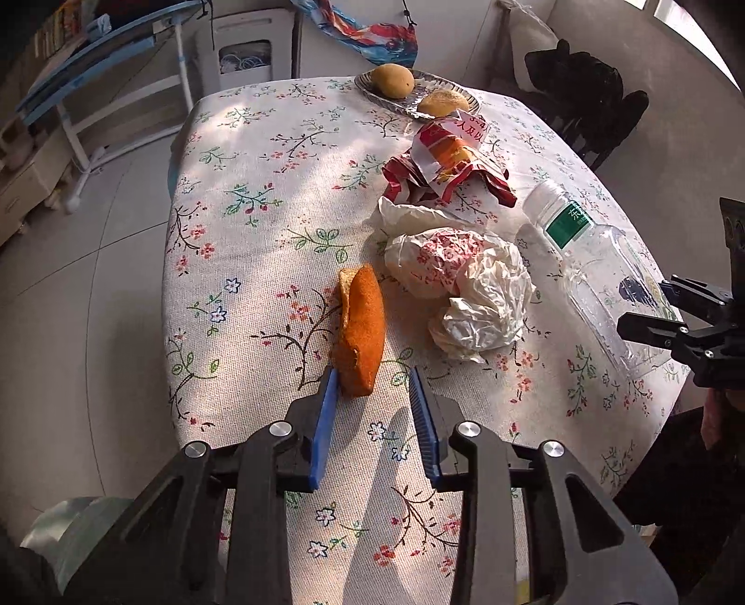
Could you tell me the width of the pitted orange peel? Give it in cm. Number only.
2.1
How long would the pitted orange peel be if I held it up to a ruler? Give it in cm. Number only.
6.4
